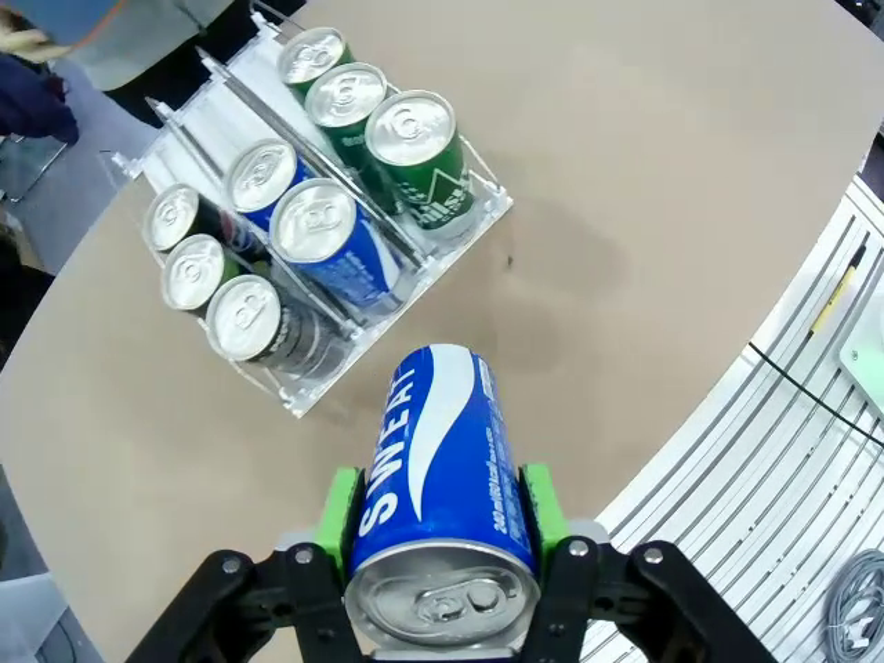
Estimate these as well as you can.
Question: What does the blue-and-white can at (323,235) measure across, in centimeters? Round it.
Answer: 5 centimeters.

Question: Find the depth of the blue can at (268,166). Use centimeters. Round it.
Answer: 28 centimeters.

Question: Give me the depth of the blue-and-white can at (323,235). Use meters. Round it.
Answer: 0.27 meters.

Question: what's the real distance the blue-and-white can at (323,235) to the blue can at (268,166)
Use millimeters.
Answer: 66 millimeters.

